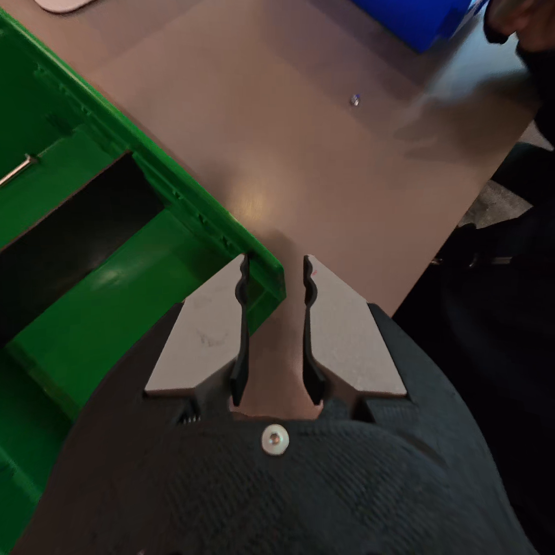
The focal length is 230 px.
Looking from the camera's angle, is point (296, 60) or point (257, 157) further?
point (296, 60)

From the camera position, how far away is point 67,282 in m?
0.205

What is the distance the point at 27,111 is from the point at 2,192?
8.2cm

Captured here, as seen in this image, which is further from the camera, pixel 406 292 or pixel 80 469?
pixel 406 292

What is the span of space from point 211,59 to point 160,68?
0.194 ft

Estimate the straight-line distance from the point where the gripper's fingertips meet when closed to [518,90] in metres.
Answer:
0.408

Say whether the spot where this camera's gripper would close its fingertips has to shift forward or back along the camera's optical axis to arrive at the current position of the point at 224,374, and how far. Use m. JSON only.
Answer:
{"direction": "back", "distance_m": 0.084}

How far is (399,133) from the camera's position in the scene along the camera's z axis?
0.275m

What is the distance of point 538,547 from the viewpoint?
0.211 meters

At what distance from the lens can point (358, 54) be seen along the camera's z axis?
0.953 feet

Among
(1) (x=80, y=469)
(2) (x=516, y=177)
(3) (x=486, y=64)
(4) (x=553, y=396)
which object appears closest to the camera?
(1) (x=80, y=469)

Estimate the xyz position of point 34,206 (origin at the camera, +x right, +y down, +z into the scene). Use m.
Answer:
(-0.235, -0.069, 0.225)

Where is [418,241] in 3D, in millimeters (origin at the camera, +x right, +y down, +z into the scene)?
(152, -39, 252)

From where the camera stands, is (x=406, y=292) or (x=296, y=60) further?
(x=296, y=60)

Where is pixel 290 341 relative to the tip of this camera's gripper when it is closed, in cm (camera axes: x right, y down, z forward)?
(1.3, 7.6, 7.2)

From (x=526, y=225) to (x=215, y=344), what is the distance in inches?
15.04

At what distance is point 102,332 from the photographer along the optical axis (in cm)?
21.0

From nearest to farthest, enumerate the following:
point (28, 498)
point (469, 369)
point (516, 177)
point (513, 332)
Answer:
1. point (28, 498)
2. point (513, 332)
3. point (469, 369)
4. point (516, 177)

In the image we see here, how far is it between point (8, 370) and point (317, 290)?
10.33 inches

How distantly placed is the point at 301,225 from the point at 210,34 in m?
0.262

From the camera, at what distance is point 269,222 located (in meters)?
0.244

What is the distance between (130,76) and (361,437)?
0.383 metres

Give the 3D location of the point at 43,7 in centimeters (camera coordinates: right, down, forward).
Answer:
(-26.6, -30.7, 26.4)

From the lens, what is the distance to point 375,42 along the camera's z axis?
29.6 cm

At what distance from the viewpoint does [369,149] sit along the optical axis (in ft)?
0.879

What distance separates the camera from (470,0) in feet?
0.771

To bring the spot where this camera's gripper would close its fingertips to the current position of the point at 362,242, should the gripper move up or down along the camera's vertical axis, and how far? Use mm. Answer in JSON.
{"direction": "up", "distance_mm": 22}
